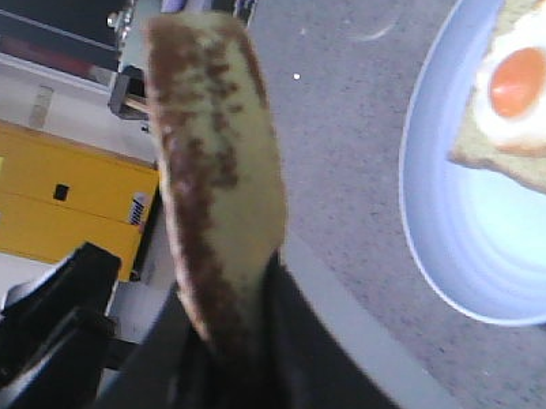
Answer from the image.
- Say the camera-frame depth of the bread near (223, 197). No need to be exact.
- 0.10 meters
